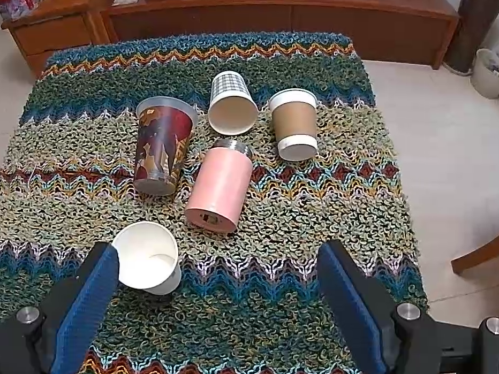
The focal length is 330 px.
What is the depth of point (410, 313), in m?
0.07
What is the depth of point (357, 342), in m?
0.07
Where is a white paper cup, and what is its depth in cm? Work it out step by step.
Pixel: (233, 112)
Edge pixels: (210, 100), (256, 107)
Size in the image = sqrt((256 - 210)^2 + (107 - 100)^2) = 47 px
Physical size ≈ 6.5 cm
Depth = focal length * physical size / size in the image = 330 * 6.5 / 47 = 45.6 cm
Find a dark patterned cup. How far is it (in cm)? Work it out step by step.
Pixel: (165, 120)
Edge pixels: (164, 195), (167, 96)
Size in the image = sqrt((167 - 164)^2 + (195 - 96)^2) = 99 px
Physical size ≈ 13.0 cm
Depth = focal length * physical size / size in the image = 330 * 13.0 / 99 = 43.3 cm
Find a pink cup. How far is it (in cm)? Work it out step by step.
Pixel: (218, 195)
Edge pixels: (207, 229), (234, 140)
Size in the image = sqrt((234 - 207)^2 + (229 - 140)^2) = 93 px
Physical size ≈ 11.5 cm
Depth = focal length * physical size / size in the image = 330 * 11.5 / 93 = 40.8 cm
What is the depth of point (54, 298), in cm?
8.0
